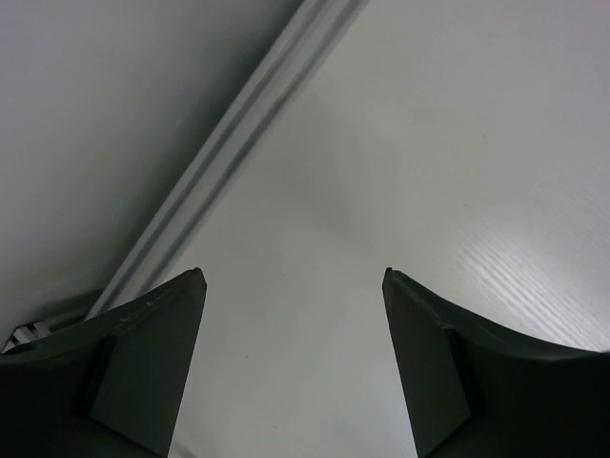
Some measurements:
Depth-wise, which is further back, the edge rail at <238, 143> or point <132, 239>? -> Point <132, 239>.
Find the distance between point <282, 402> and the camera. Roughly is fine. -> Around 13 inches.
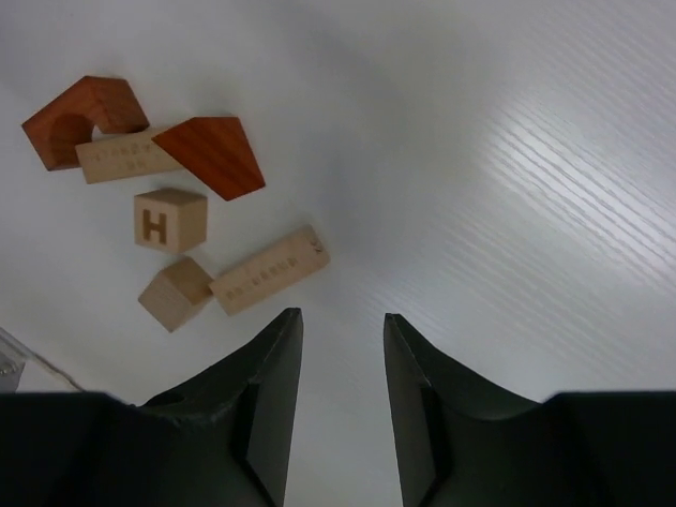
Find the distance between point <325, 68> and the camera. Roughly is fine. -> Around 9 inches.
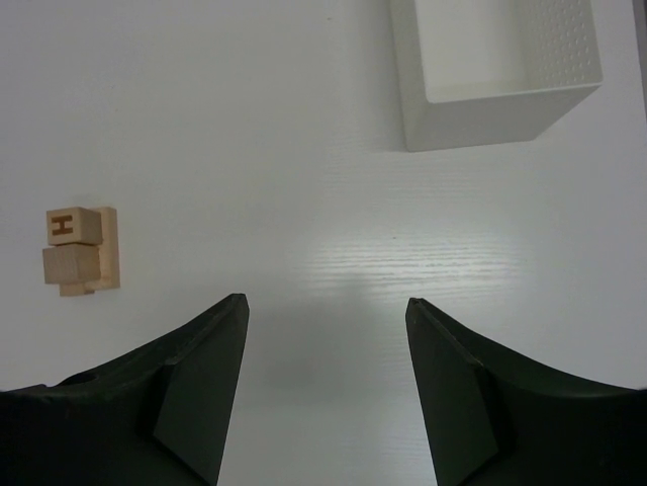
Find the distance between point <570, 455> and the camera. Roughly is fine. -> Around 2 inches.
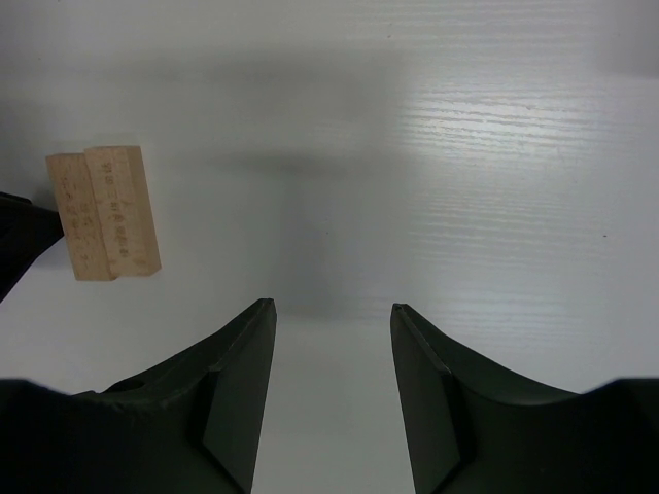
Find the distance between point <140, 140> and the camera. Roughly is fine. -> Around 9 inches.
